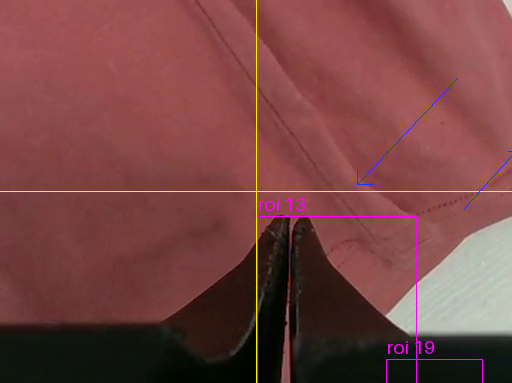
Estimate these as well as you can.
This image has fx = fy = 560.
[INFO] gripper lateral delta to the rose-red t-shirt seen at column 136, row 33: Left: 0.044 metres.
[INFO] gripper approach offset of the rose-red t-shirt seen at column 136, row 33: 0.057 metres.
